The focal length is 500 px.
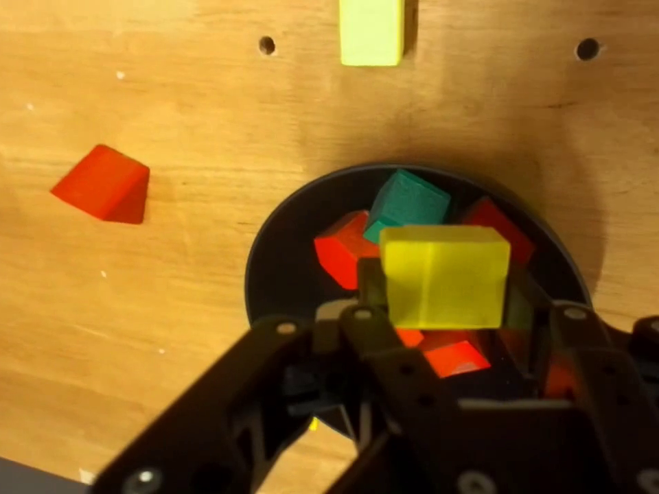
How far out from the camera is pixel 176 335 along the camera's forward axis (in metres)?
0.40

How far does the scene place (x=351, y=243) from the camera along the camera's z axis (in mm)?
259

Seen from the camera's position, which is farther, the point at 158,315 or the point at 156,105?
the point at 158,315

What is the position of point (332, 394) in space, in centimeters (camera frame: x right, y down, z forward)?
(0.1, 3.5, 12.0)

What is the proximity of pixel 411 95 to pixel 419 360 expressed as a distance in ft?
0.62

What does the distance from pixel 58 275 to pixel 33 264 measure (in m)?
0.02

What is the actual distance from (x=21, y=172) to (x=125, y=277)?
0.11 meters

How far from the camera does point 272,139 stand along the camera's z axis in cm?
29.6

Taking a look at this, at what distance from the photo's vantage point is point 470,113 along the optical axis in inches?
9.80

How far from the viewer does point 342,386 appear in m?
0.12

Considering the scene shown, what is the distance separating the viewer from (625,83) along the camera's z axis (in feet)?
0.72

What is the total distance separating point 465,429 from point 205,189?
280 mm

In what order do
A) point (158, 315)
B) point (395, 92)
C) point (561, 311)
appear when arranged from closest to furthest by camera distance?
point (561, 311) < point (395, 92) < point (158, 315)

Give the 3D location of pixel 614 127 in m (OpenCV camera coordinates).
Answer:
(0.132, -0.056, 0.228)

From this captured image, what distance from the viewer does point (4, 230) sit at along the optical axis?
1.381 ft

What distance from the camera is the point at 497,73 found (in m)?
0.24

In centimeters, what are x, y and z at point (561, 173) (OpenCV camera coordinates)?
(11.5, -3.6, 24.5)

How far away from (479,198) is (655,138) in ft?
0.27

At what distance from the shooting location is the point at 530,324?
0.13m

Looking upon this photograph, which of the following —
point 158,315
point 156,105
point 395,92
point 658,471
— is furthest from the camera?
point 158,315

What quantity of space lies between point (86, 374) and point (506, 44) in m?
0.44

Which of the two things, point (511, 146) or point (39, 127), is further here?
point (39, 127)

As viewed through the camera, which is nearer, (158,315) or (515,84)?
(515,84)
